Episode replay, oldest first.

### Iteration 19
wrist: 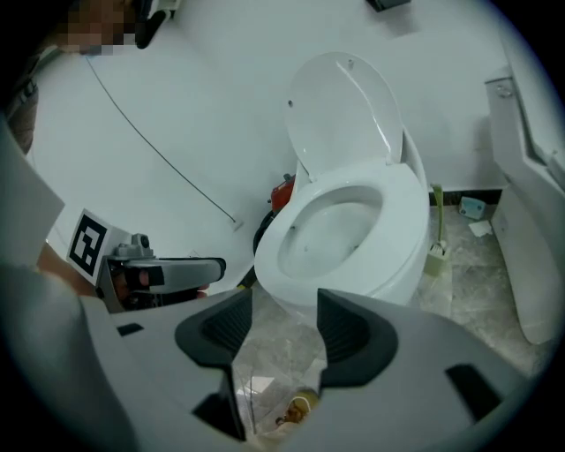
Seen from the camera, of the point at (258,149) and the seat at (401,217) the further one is the point at (258,149).

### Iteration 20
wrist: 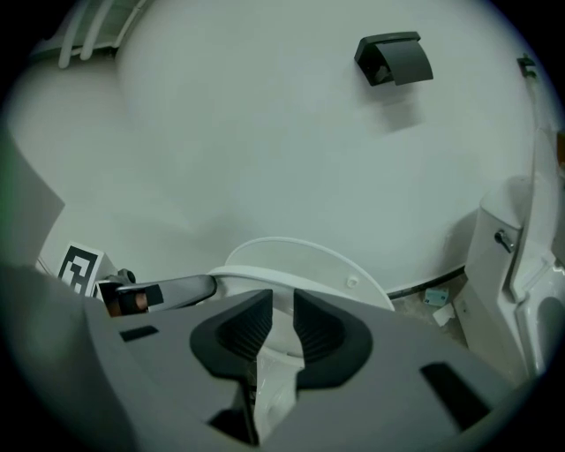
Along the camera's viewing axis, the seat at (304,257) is 7 in out.
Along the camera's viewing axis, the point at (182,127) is 16 in out.
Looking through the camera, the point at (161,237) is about 22 in away.
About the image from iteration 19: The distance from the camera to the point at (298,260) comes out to 15 in.
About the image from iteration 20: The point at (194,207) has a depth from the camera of 24 in.
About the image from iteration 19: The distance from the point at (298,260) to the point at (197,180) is 28 in.
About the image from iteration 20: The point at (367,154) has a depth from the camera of 13 in.
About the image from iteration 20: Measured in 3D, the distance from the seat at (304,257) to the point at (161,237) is 30 in.
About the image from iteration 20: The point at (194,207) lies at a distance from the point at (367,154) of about 30 in.
